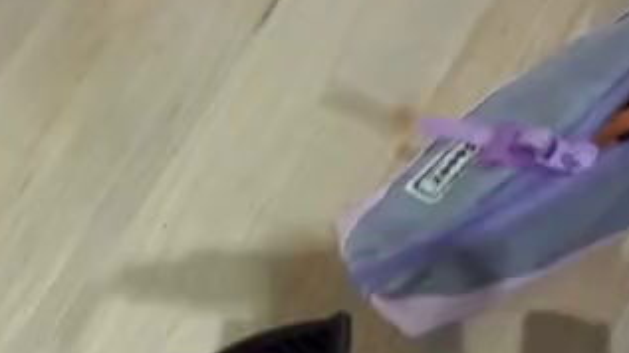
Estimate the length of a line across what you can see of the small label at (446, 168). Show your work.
Real size: about 2.9 cm
Opposite edges: (417, 198), (470, 145)
Size in pixels = sqrt((470 - 417)^2 + (198 - 145)^2) = 75 px
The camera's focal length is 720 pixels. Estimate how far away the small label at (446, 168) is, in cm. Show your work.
Depth = focal length * real size / size in pixels = 720 * 2.9 / 75 = 27.8 cm
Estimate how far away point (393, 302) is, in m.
0.32
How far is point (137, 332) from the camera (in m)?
0.34
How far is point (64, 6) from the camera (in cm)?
34.4
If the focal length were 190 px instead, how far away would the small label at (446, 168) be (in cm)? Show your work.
Depth = focal length * real size / size in pixels = 190 * 2.9 / 75 = 7.3 cm
